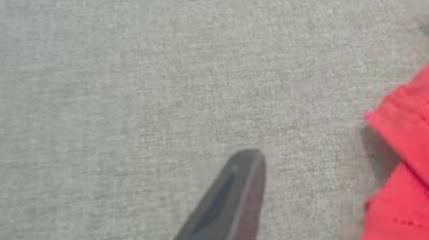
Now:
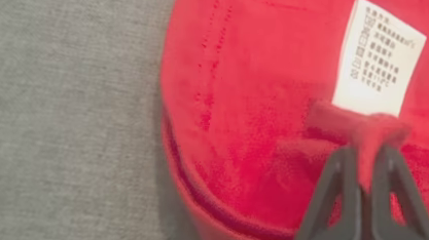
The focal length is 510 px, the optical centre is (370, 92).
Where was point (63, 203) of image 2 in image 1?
out of view
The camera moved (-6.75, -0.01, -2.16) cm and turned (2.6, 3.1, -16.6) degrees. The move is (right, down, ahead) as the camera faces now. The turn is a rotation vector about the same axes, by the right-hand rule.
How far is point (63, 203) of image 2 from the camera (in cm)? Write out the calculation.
Same point in image 1: out of view, so can't triangulate
Depth by eye ≈ 12.2 cm
